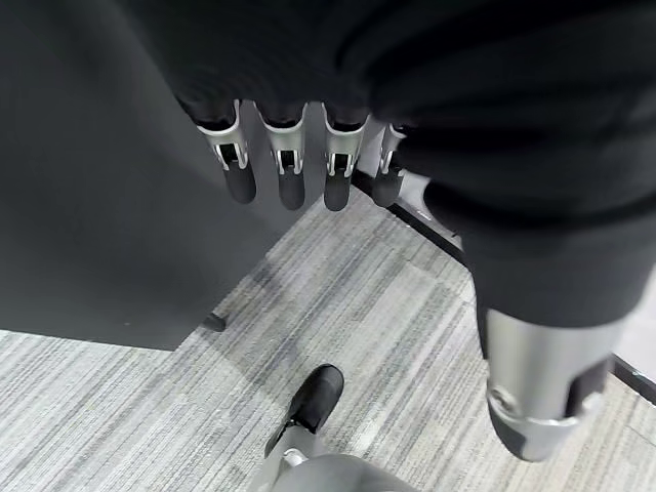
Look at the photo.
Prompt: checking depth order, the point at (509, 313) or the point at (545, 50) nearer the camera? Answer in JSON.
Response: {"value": "point at (545, 50)"}

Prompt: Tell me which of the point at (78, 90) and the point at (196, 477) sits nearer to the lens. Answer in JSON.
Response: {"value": "point at (78, 90)"}

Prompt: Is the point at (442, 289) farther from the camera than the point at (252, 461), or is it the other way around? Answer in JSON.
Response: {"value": "point at (442, 289)"}

